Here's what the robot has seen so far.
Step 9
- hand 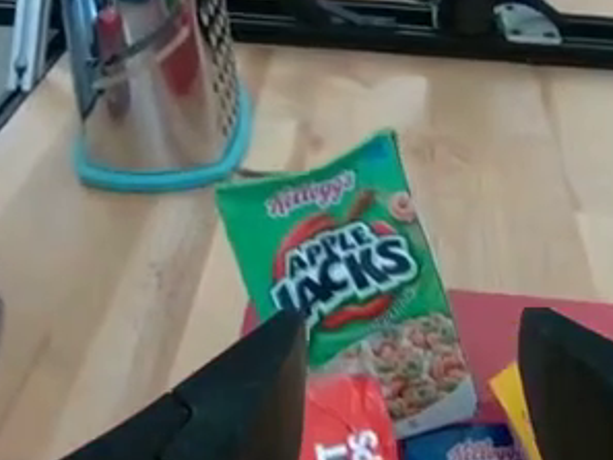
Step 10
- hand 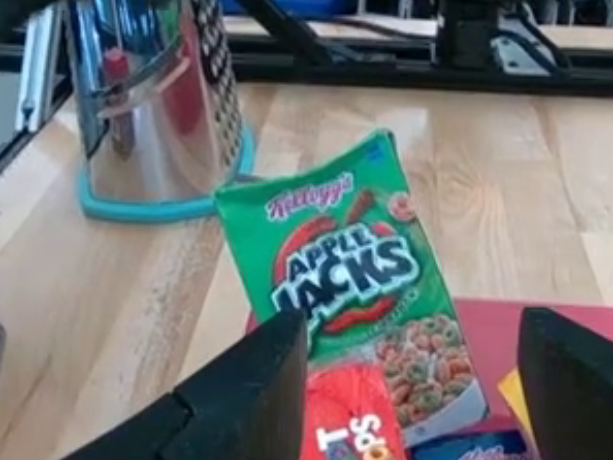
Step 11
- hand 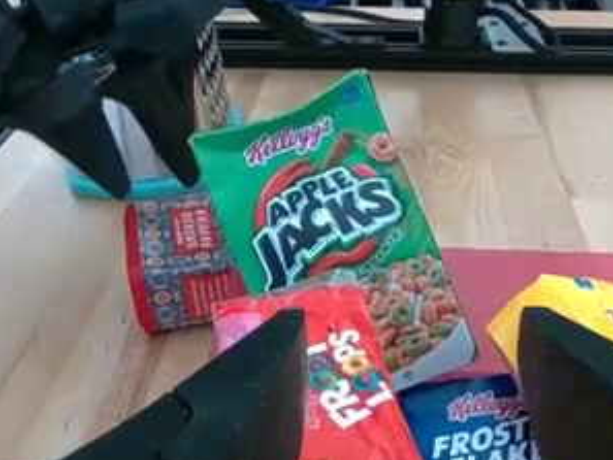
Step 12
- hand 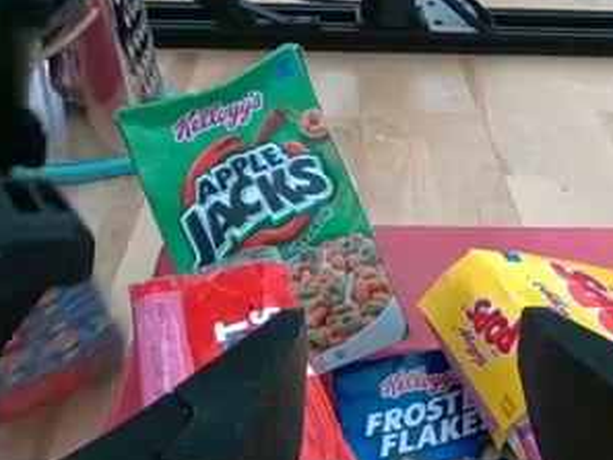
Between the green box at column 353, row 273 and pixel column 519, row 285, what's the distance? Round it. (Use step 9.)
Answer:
about 0.17 metres
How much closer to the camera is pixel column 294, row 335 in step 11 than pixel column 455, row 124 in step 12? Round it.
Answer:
0.41 metres
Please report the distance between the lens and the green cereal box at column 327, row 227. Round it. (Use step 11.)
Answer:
about 0.25 metres
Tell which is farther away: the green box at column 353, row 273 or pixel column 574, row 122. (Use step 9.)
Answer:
pixel column 574, row 122
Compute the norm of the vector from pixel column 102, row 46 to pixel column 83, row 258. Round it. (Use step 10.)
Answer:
about 0.13 metres
